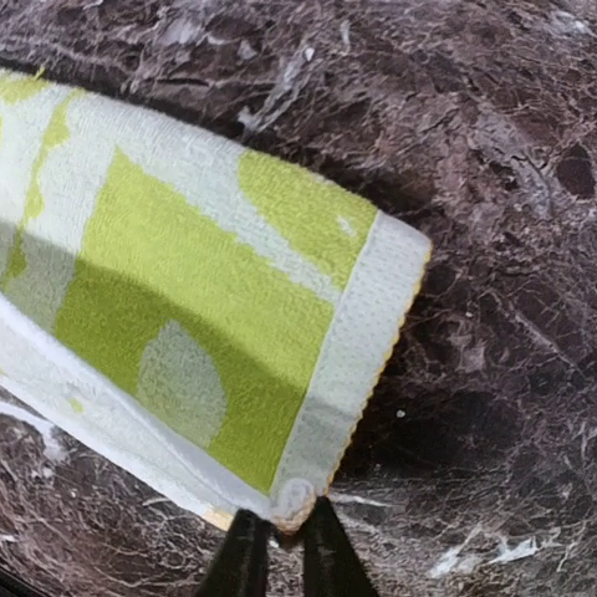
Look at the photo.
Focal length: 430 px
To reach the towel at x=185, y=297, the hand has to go left.
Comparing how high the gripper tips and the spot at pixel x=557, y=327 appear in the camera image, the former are lower.
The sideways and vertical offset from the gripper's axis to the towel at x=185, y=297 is 2.7 centimeters to the left and 3.8 centimeters up.
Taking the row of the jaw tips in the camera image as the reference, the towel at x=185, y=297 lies above it.
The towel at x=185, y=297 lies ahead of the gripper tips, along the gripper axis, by 4.1 centimeters.
